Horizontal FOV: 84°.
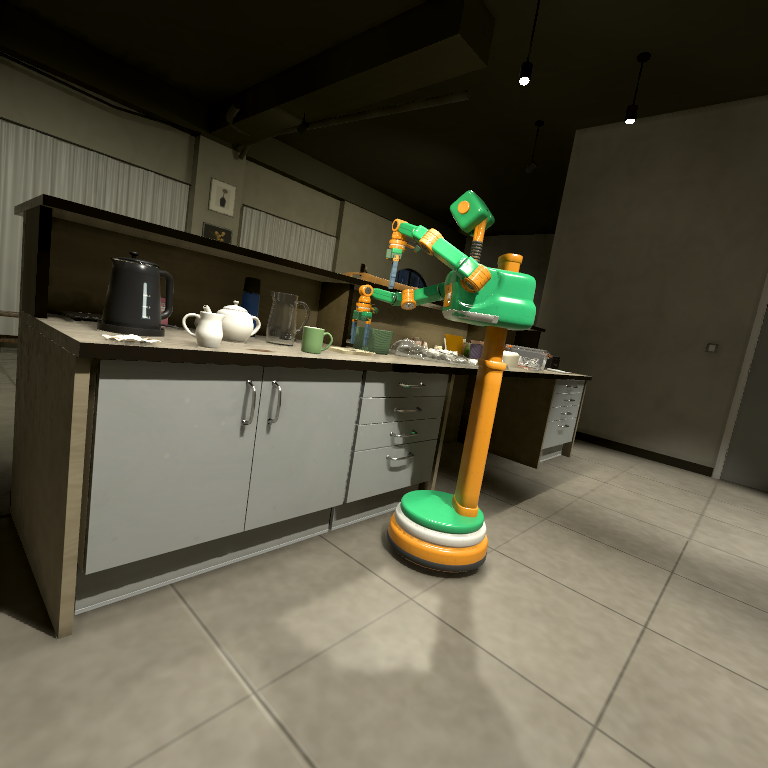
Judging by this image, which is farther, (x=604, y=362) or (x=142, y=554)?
(x=604, y=362)

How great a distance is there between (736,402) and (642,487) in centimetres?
149.7

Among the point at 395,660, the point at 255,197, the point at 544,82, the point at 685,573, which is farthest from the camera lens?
the point at 255,197

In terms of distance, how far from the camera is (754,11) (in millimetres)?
2947

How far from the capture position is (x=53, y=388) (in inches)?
44.24

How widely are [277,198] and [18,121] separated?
3.206 metres

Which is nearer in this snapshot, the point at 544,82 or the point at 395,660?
the point at 395,660

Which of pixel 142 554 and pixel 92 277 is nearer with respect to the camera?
pixel 142 554

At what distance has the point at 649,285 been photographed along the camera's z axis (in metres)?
4.354

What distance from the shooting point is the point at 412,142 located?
19.154 ft

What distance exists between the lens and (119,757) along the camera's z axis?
825mm

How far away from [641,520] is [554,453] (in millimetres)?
1233

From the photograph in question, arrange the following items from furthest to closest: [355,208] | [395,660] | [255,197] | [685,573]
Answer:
[355,208] > [255,197] > [685,573] > [395,660]

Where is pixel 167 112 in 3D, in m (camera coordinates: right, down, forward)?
(-2.729, -3.423, 5.350)

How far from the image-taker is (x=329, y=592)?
142.3 cm

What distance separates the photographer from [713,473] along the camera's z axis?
13.069 ft

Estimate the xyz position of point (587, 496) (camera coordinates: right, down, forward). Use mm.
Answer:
(1369, 757, 2854)

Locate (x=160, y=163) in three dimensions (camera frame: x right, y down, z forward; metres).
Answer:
(-2.931, -2.892, 5.566)

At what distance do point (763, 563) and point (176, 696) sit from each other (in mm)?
2772

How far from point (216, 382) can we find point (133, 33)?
5.190 metres

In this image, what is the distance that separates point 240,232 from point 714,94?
231.34 inches

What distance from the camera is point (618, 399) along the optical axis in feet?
14.884

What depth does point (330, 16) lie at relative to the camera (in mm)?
3658
